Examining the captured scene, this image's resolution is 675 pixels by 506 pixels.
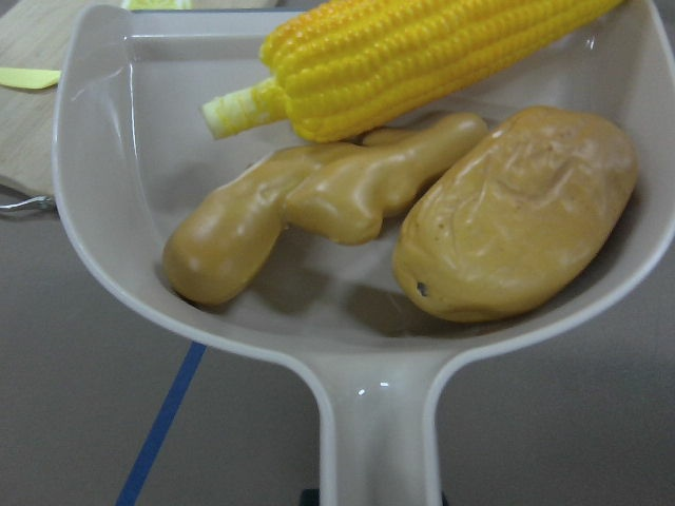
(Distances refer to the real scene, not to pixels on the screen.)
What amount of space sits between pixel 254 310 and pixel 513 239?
92 mm

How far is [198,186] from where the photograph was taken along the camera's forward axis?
0.646 ft

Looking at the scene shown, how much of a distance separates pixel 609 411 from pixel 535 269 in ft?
0.67

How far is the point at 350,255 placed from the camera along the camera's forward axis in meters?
0.18

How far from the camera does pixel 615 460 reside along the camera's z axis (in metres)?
0.28

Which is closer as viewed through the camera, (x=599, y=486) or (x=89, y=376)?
(x=599, y=486)

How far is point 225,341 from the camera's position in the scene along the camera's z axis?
0.13 meters

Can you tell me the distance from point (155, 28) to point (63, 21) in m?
0.35

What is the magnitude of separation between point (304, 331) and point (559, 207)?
9.4 cm

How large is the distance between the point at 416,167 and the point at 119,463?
243 millimetres

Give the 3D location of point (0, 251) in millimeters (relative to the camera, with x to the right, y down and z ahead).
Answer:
(-246, -3, 356)

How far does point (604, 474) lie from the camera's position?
0.28 metres

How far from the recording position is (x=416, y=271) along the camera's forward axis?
0.509 ft

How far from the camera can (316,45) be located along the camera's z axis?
6.31 inches

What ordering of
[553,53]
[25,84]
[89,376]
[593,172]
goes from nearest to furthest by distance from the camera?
[593,172] → [553,53] → [89,376] → [25,84]

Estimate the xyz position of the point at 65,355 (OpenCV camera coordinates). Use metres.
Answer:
(-0.175, 0.064, 0.315)

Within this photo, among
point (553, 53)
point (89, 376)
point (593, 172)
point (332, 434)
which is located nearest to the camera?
point (332, 434)

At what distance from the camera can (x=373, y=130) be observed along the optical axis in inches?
7.11

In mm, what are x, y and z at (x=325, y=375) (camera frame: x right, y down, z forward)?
(-3, 32, 132)

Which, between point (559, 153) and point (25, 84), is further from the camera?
point (25, 84)

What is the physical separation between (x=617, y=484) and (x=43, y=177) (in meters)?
0.44

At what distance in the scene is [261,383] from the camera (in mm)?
304

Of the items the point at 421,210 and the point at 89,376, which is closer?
the point at 421,210
